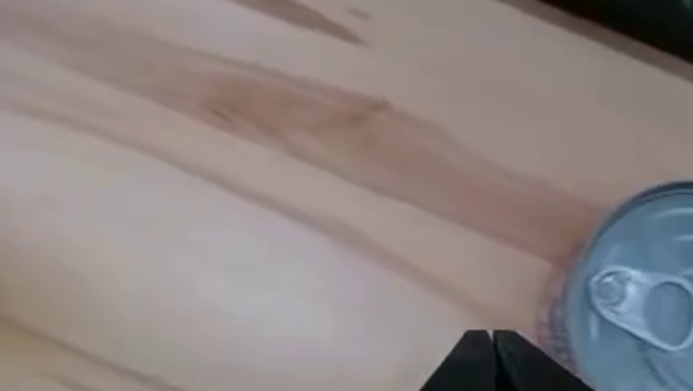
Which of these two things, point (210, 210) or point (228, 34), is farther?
point (228, 34)

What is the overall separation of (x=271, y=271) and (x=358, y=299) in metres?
0.028

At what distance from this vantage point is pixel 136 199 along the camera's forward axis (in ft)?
0.655

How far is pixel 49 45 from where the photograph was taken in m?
0.221

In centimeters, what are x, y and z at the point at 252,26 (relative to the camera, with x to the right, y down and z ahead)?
(-3.2, -5.8, 22.4)

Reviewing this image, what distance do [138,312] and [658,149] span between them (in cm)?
18.2

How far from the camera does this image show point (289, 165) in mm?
204

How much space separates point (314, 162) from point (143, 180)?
53mm

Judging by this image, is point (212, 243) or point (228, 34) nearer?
point (212, 243)

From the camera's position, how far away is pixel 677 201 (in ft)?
0.591

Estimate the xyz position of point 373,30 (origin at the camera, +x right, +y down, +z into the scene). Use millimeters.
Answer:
(10, -59, 223)

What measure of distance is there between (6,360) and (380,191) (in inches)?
4.69

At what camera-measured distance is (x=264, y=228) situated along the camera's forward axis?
196 mm

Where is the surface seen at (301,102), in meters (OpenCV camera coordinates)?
(-0.014, -0.031, 0.213)

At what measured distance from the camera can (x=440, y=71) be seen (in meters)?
0.217

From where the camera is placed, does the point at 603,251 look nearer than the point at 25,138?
Yes

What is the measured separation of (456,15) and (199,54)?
0.303ft

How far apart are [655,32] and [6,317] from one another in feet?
0.771

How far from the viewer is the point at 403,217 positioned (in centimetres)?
19.7

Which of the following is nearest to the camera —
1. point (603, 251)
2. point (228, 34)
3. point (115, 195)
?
point (603, 251)

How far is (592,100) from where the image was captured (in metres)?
0.213

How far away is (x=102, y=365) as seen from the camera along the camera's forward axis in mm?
181

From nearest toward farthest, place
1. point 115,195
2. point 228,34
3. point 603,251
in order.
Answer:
point 603,251 < point 115,195 < point 228,34
